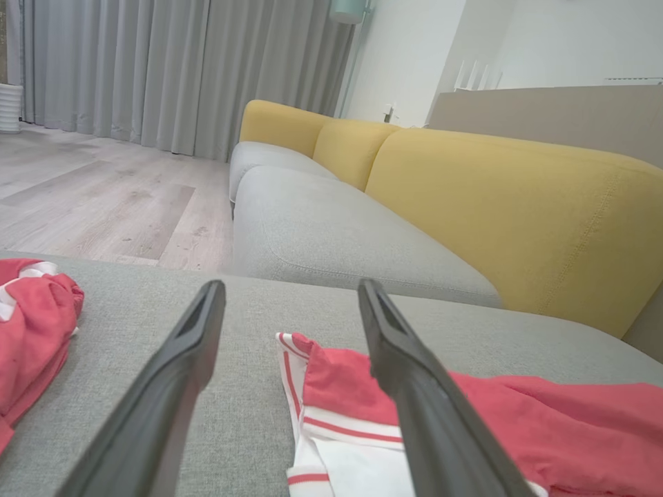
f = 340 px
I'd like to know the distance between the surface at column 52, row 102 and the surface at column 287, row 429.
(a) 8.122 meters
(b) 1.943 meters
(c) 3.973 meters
c
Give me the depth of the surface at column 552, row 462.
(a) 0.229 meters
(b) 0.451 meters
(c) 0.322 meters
a
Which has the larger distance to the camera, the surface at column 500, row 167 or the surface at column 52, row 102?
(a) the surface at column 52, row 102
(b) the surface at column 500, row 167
a
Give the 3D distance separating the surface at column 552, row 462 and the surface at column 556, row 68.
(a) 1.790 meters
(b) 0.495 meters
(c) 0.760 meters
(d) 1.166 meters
a
